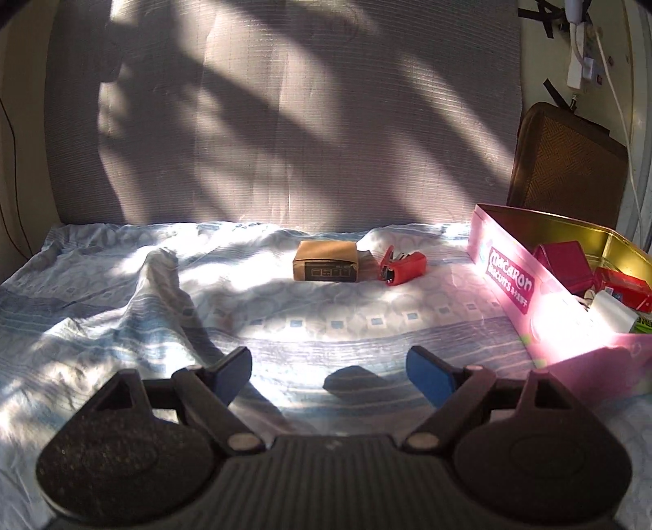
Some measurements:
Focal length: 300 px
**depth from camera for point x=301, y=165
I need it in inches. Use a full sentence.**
In camera coordinates, point x=301, y=165 has a depth of 14.9 inches.

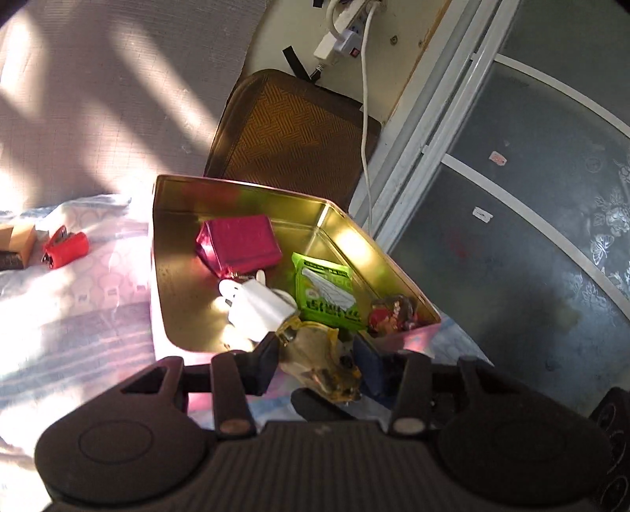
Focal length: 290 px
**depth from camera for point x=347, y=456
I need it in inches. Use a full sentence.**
In camera coordinates, point x=347, y=456 has a depth of 2.0 inches.

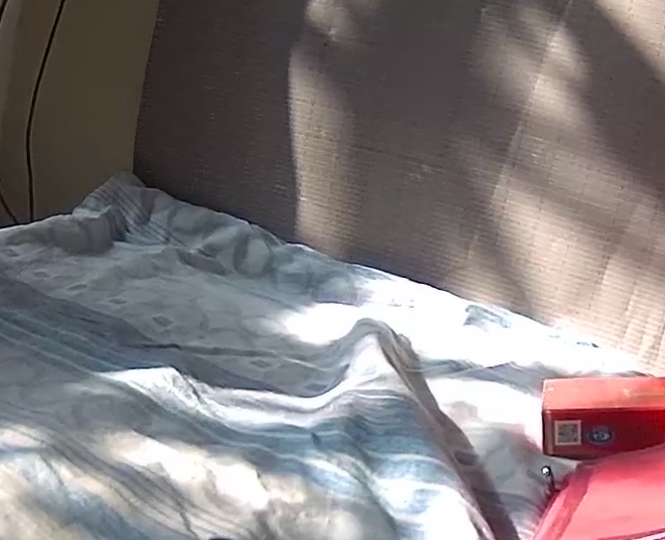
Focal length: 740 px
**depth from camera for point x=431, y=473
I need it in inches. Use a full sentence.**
In camera coordinates, point x=431, y=473 has a depth of 9.7 inches.

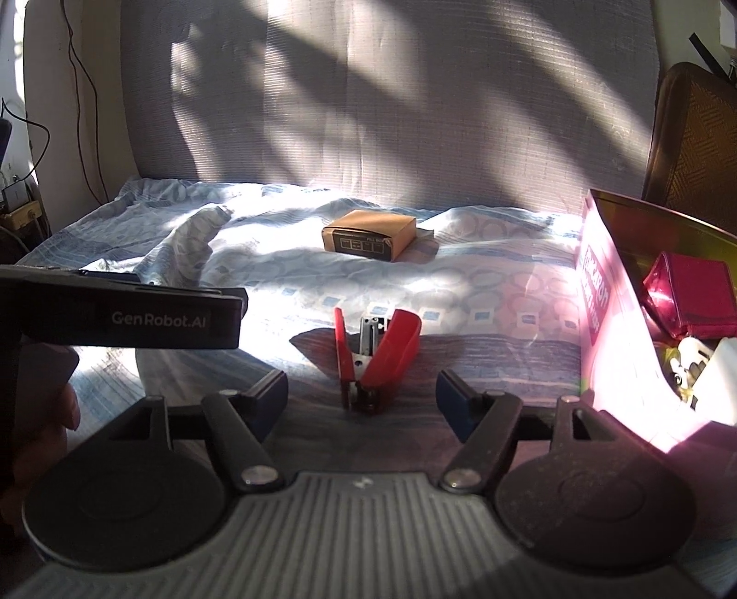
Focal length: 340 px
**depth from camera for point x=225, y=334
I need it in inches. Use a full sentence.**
In camera coordinates, point x=225, y=334 has a depth of 4.3 inches.

